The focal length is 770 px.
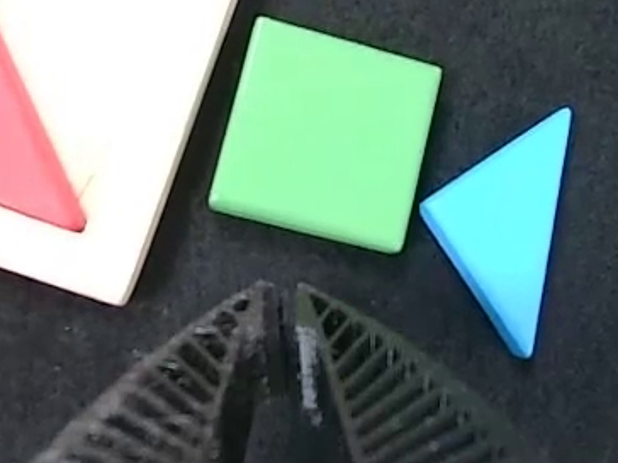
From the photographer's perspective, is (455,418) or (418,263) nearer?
(455,418)

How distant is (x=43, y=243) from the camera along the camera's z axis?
5.50 inches

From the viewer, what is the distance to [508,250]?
0.15 meters

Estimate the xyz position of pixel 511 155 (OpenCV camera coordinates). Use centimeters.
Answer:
(3.9, -1.5, 14.8)

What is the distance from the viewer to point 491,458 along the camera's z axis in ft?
0.31

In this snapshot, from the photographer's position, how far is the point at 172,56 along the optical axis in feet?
0.48

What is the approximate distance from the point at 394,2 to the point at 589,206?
0.190ft

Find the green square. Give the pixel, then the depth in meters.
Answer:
[326,134], 0.143 meters

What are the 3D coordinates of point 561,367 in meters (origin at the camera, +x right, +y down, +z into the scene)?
(0.051, 0.027, 0.154)

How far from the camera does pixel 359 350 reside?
0.381 feet

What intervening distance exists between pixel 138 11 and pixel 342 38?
0.04 metres

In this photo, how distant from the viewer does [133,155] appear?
0.14m

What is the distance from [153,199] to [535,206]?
2.85 inches

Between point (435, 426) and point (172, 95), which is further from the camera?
point (172, 95)

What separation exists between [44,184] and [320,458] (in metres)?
0.07

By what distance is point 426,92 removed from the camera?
0.14 metres

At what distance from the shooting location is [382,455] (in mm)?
95

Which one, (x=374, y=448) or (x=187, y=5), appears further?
(x=187, y=5)
